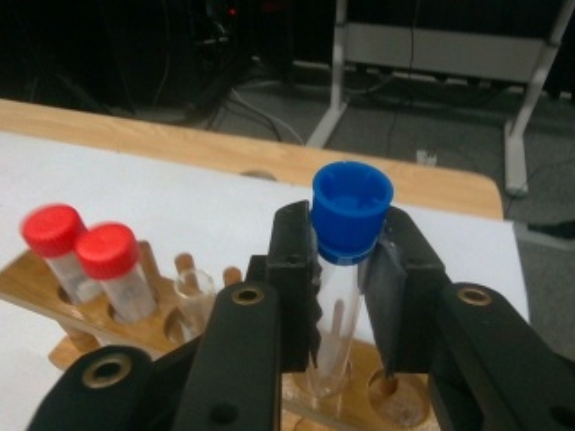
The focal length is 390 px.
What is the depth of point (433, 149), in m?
1.55
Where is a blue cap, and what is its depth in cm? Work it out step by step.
Pixel: (351, 185)
Edges: (352, 162), (352, 263)
Apparent size = 263 - 162 = 101 px
Actual size ≈ 2.1 cm
Distance = focal length × actual size / apparent size = 390 × 2.1 / 101 = 8.1 cm
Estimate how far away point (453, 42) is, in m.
1.45
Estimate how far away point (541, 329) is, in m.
1.00
